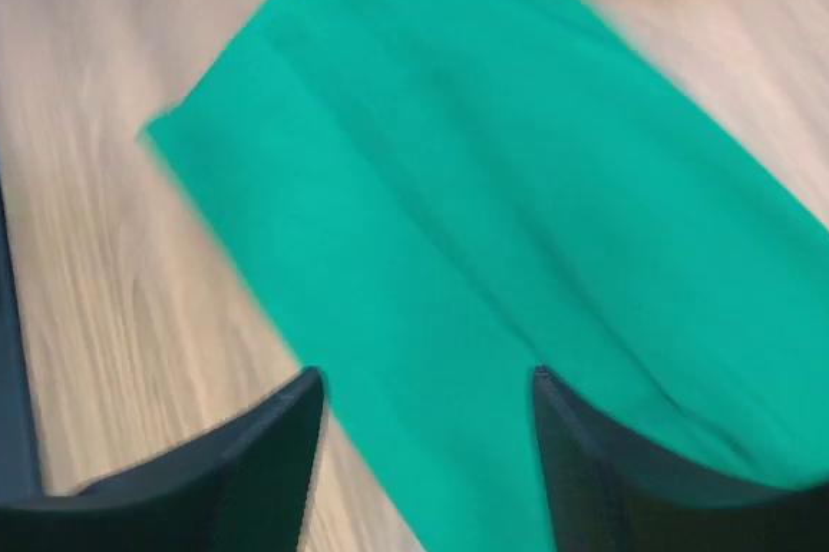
Operator: What's the depth of the green cloth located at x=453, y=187 in this frame?
Robot: 0.31 meters
Operator: what's the side-to-side gap from the fingers to the green cloth
Robot: Right 0.01 meters
